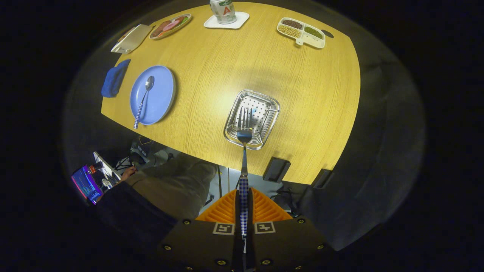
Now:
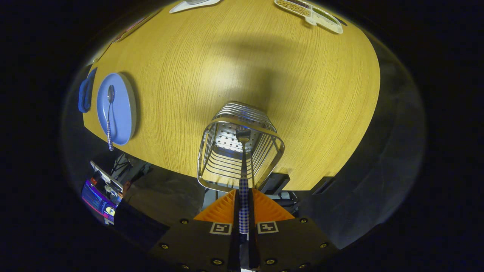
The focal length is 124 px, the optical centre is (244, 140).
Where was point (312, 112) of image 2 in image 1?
[302, 106]
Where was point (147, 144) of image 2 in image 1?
[173, 127]
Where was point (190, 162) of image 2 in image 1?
[209, 144]
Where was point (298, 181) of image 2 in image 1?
[299, 171]
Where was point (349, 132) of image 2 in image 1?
[336, 124]
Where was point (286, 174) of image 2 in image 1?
[287, 160]
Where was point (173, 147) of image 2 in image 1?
[196, 129]
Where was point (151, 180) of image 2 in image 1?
[159, 172]
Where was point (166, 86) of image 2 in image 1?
[203, 83]
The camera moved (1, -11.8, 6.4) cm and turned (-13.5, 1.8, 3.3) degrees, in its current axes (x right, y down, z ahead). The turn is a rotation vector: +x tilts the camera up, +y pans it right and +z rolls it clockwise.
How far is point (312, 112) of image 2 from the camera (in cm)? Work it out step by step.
In image 1: (302, 106)
Lens distortion: too large to triangulate
Depth by eye: about 19.9 cm
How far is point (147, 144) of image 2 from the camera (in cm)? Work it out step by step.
In image 1: (173, 127)
Lens distortion: too large to triangulate
Depth by eye: about 23.9 cm
